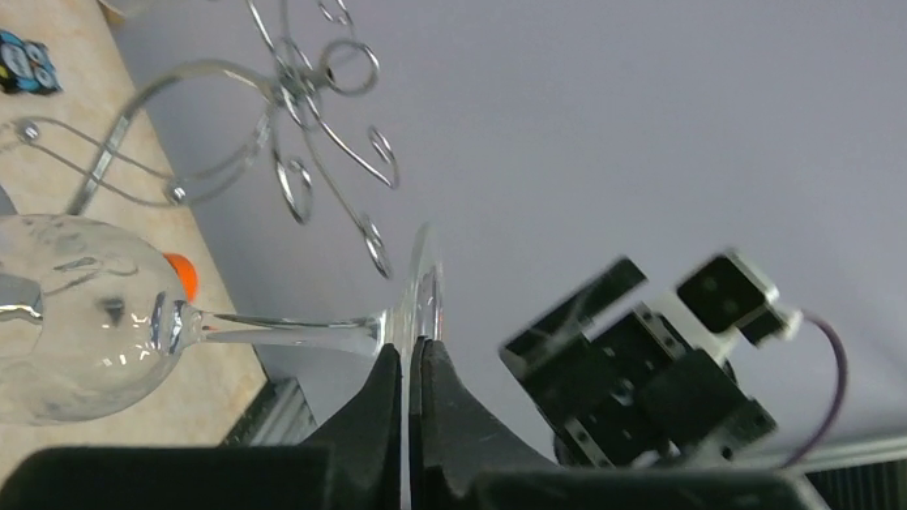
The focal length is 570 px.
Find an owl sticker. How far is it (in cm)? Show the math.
Location: (17, 67)
Opposite edges: (3, 30), (25, 92)
Apparent size = sqrt((25 - 3)^2 + (92 - 30)^2) = 66 px
True size ≈ 5.7 cm
Distance from the camera = focal length * true size / apparent size = 570 * 5.7 / 66 = 49.2 cm
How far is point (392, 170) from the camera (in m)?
0.768
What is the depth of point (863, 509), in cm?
346.5
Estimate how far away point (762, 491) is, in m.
0.033
